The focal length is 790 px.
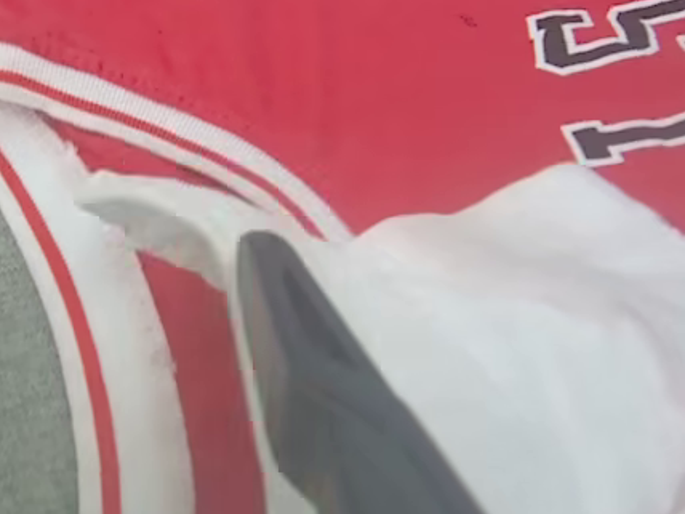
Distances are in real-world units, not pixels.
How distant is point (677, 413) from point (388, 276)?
6.0 cm

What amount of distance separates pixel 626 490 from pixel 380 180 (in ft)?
0.266

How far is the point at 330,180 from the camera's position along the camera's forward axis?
19.5 centimetres

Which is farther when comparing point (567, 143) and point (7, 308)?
point (567, 143)

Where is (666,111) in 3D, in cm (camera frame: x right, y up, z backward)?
(8.2, 3.9, -23.0)

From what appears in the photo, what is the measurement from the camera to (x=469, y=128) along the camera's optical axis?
0.700 feet

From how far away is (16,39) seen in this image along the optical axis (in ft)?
0.630

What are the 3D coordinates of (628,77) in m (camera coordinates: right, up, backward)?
(0.074, 0.049, -0.234)

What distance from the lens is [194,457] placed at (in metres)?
0.157

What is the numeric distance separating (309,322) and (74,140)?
118 mm

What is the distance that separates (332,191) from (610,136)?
7.6 cm

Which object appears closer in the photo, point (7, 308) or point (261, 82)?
point (7, 308)

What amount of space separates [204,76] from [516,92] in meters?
0.082

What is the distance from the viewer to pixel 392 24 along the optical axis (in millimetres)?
228

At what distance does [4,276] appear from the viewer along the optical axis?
0.165 meters

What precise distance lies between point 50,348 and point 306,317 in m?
0.090

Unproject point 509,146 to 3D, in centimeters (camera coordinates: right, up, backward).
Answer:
(4.0, 2.8, -21.3)

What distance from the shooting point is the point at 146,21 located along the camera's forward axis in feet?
0.683

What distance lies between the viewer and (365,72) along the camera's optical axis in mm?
217

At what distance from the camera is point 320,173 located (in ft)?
0.642
